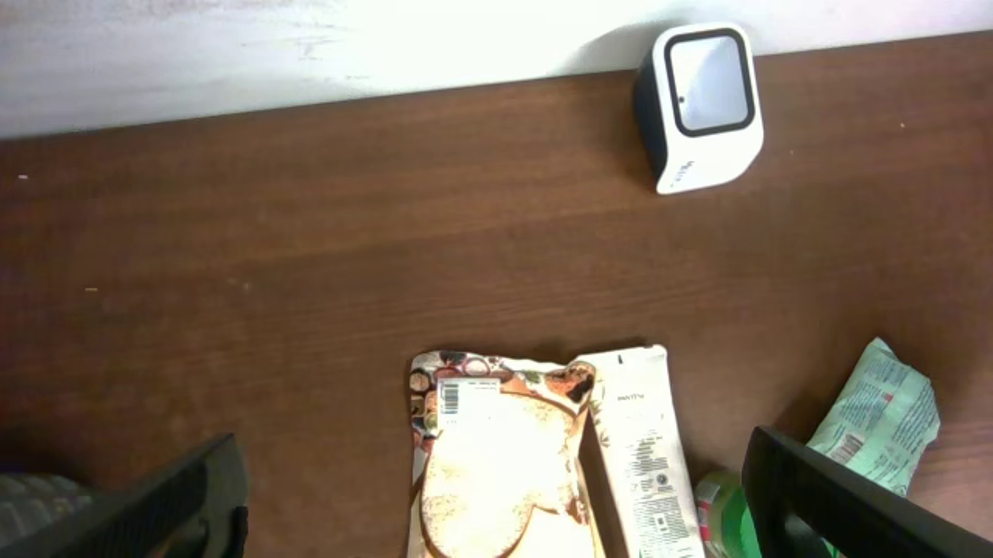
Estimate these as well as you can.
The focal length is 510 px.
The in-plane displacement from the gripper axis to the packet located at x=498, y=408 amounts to 0.1 cm left and 19.1 cm down.
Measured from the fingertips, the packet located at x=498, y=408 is 30.6 cm away.
